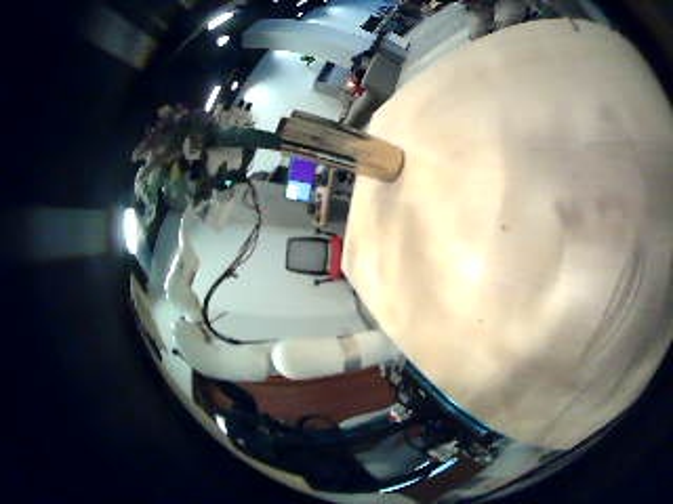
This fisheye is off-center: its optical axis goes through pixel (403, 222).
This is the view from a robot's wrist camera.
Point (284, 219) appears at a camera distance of 206.3 cm.
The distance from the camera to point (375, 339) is 35.0 cm.
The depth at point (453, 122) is 26.9 cm.
